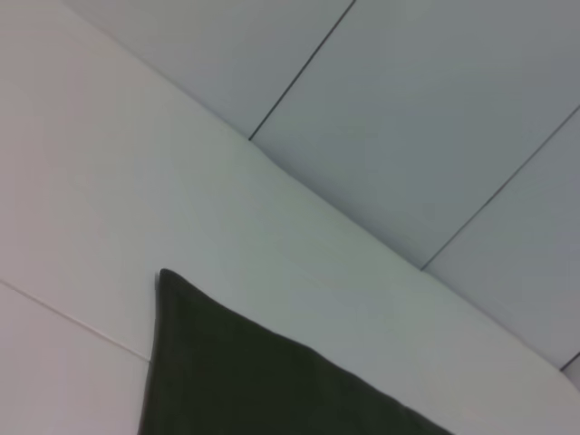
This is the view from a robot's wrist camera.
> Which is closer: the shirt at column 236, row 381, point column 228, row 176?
The shirt at column 236, row 381.
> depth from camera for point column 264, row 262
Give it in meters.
~0.531 m.
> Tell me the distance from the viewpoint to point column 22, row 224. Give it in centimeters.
~33.3 cm.
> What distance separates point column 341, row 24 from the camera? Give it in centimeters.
~78.6 cm.
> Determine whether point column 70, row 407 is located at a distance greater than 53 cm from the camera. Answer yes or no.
No.
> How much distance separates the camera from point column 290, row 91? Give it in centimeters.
~82.2 cm.
